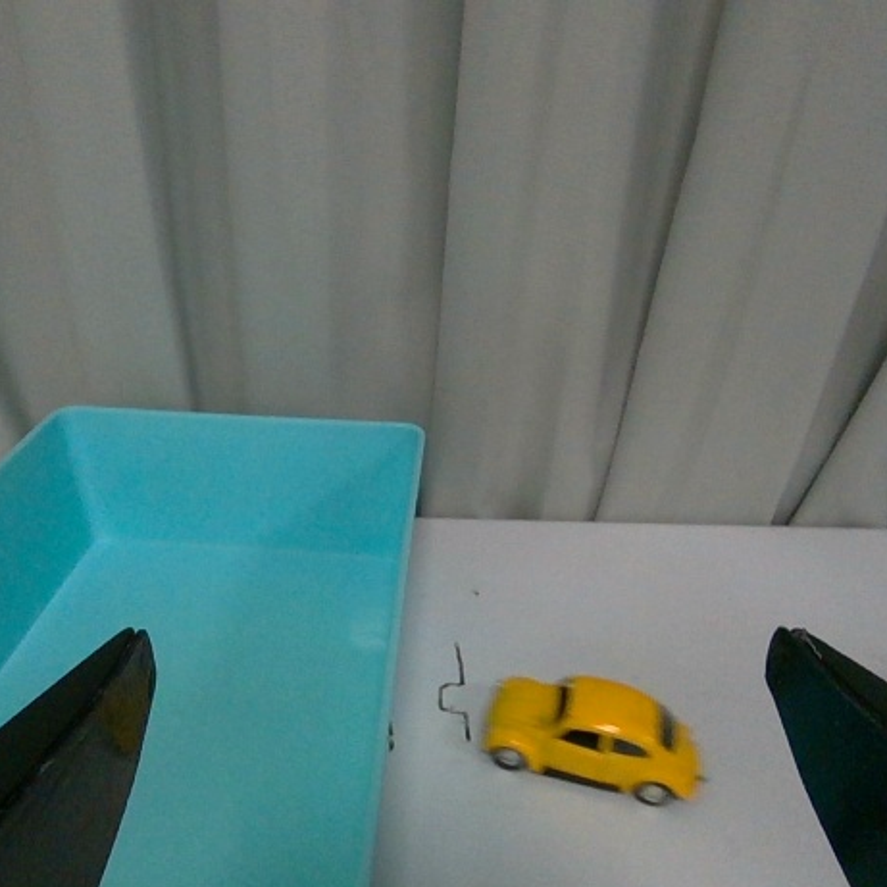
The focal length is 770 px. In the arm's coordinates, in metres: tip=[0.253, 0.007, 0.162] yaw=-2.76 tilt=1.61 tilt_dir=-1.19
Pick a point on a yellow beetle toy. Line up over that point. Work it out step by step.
Yellow beetle toy: at (593, 735)
Spot straight below the gripper: below the image
Error right in the image ≈ 0.100 m
Error up in the image ≈ 0.189 m
Image right, in the arm's axes = (cos(yaw), sin(yaw)) = (cos(-2.76), sin(-2.76)) = (-0.928, -0.372)
Image up, in the arm's axes = (-sin(yaw), cos(yaw)) = (0.372, -0.928)
Move = error right × image right + error up × image up = 0.100 × (-0.928, -0.372) + 0.189 × (0.372, -0.928) = (-0.022, -0.213) m
Target = tip + move = (0.253, 0.007) + (-0.022, -0.213) = (0.231, -0.206) m
Length of the move = √((-0.022)² + (-0.213)²) = 0.214 m
Lined up before moving (within 0.02 m)? 0.214 ≥ 0.02, so no
